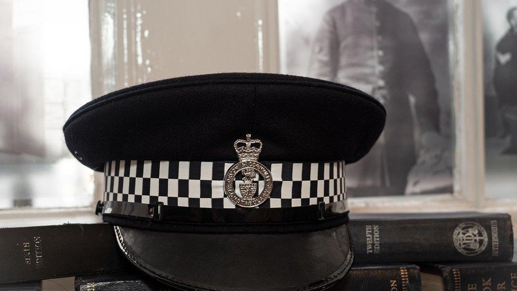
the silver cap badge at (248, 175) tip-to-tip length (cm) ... 5.3
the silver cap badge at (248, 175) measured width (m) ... 0.034
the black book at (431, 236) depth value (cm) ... 57.5
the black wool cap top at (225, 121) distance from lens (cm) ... 47.8
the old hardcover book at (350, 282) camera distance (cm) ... 52.1
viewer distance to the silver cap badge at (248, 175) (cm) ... 47.7
